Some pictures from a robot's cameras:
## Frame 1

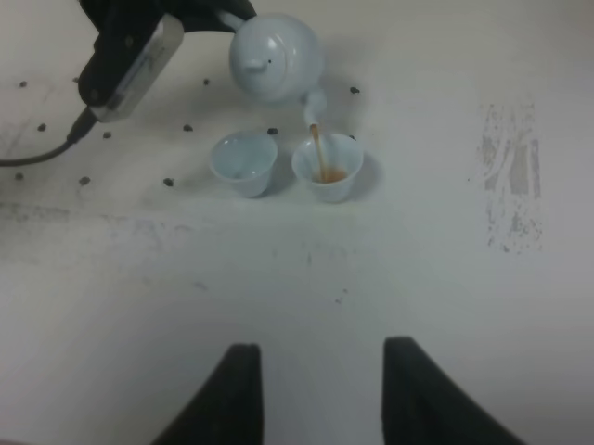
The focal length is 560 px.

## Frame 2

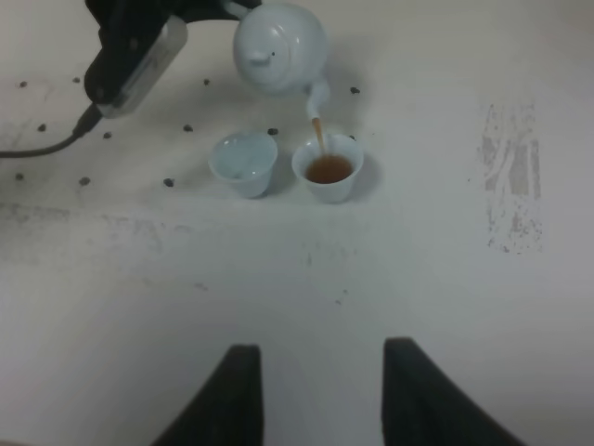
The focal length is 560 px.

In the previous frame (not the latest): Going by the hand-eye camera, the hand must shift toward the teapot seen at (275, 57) up.
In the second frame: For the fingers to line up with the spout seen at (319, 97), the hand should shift two centimetres to the right.
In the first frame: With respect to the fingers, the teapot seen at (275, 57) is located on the left.
